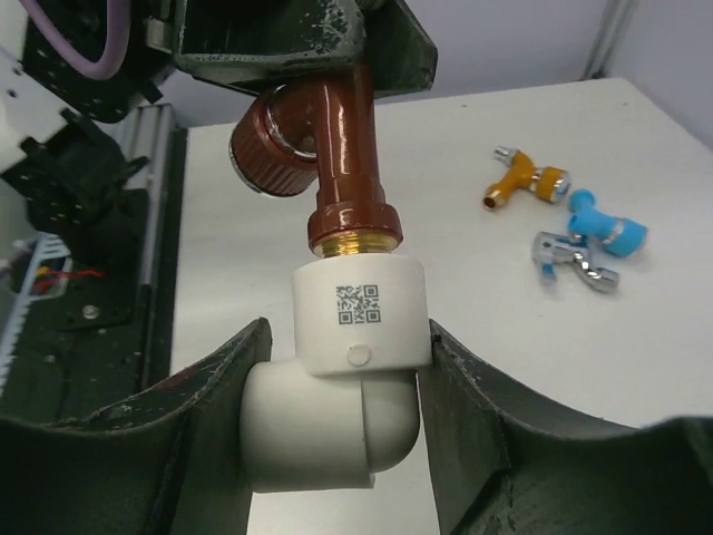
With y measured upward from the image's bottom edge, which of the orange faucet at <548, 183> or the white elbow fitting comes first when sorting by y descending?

the orange faucet

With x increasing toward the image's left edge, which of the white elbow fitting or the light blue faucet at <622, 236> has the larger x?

the white elbow fitting

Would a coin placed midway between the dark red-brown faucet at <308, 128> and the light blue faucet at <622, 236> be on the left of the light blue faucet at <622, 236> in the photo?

yes

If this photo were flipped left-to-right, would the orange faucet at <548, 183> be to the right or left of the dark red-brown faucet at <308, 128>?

left

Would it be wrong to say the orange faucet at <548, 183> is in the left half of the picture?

yes

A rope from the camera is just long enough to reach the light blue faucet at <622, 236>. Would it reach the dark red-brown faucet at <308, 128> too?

yes

